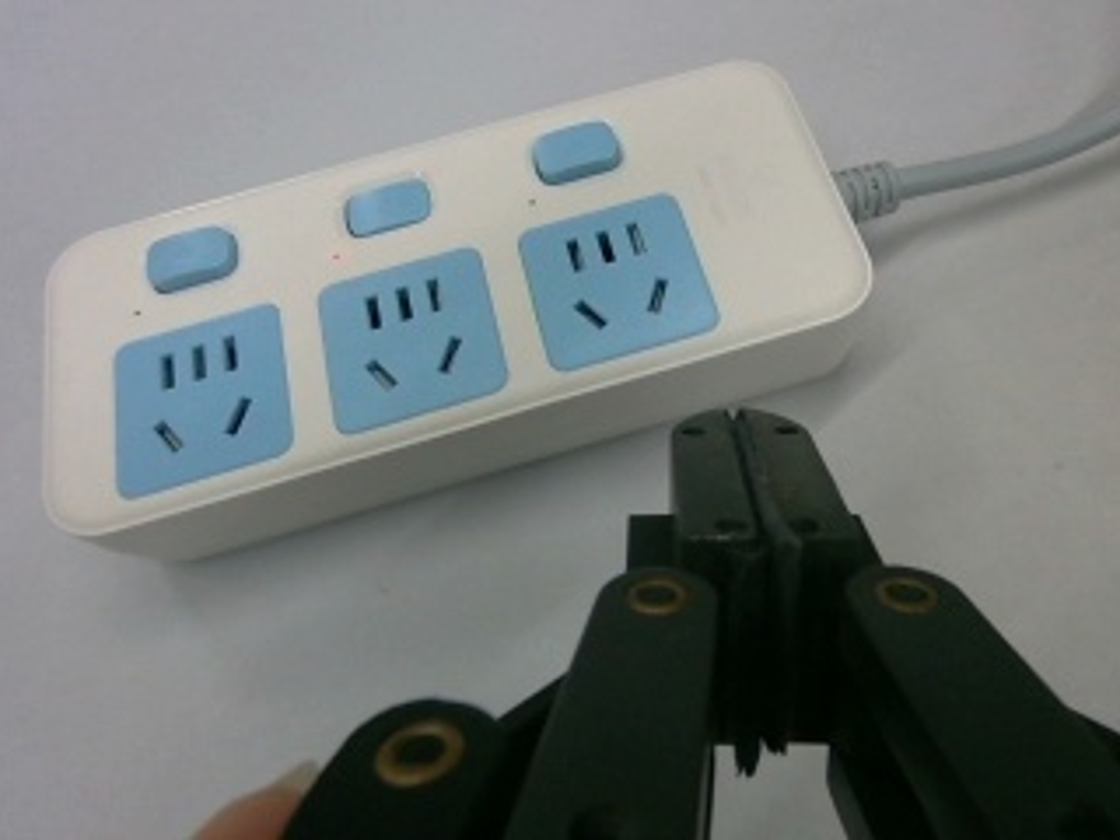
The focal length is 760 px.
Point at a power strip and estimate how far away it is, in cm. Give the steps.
Position in the image: (358, 334)
Opposite edges: (45, 424), (836, 198)
Apparent span = √((836 − 45)² + (424 − 198)²) = 823 px
Physical span ≈ 16.6 cm
Depth = focal length × physical span / apparent span = 760 × 16.6 / 823 = 15.3 cm
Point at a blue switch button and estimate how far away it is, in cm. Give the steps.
Position in the image: (575, 152)
Opposite edges: (538, 163), (619, 140)
Apparent span = √((619 − 538)² + (163 − 140)²) = 84 px
Physical span ≈ 1.8 cm
Depth = focal length × physical span / apparent span = 760 × 1.8 / 84 = 16.3 cm
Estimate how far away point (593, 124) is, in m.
0.165
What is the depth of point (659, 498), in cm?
16.9
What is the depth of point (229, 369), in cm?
15.0
